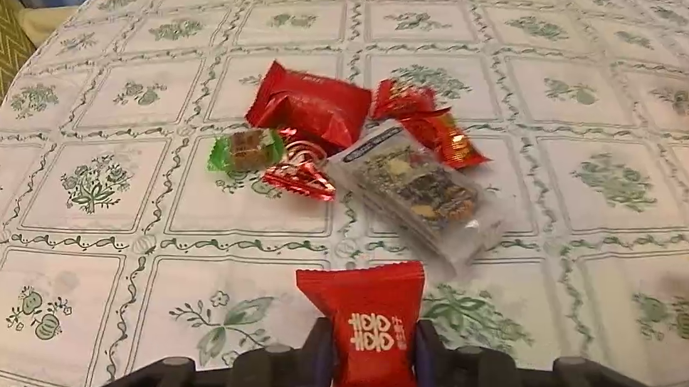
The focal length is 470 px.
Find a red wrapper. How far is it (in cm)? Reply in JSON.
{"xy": [397, 98], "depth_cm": 26.8}
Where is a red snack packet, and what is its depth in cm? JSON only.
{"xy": [328, 109], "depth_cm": 24.7}
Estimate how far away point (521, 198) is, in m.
0.238
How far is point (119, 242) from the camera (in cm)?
21.3
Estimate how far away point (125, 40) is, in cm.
34.3
